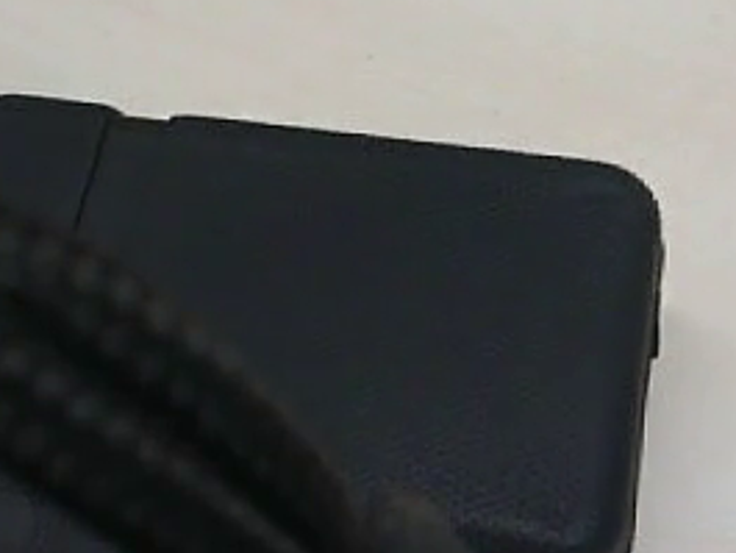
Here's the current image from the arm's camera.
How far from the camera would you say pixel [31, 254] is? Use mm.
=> 81 millimetres
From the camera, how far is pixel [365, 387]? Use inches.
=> 9.8 inches
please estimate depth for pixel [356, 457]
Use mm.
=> 242 millimetres
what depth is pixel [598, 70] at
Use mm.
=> 349 millimetres
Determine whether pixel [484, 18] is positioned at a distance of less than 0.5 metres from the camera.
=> yes
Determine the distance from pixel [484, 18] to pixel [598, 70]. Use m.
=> 0.033 metres
